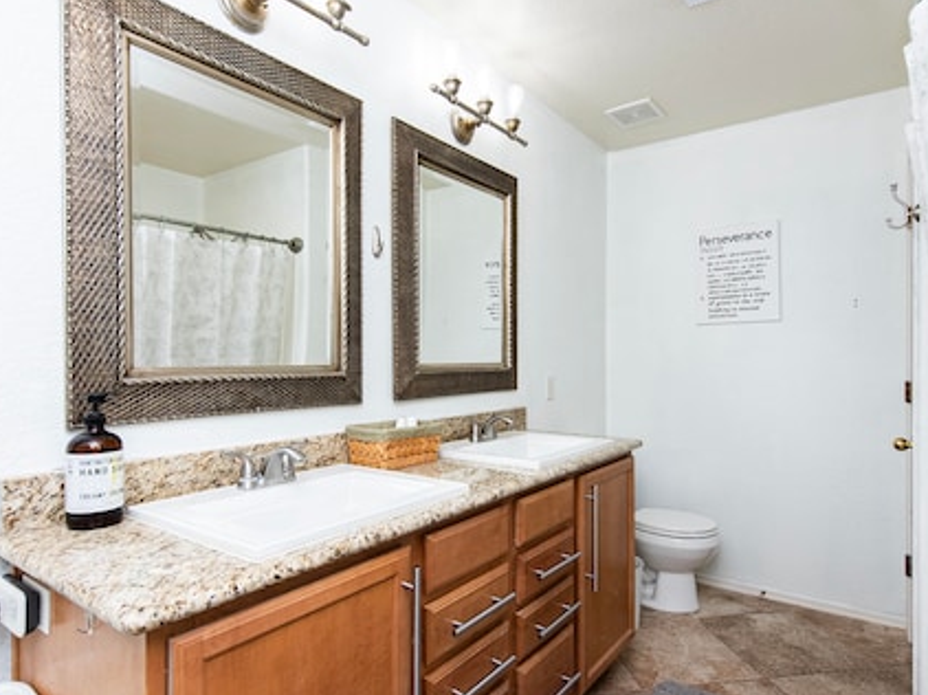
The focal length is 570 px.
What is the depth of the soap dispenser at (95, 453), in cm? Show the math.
Opposite edges: (95, 393), (95, 528)
True span ≈ 25.7 cm
Span in the image = 528 - 393 = 135 px
Depth = focal length * true span / span in the image = 570 * 25.7 / 135 = 108.5 cm
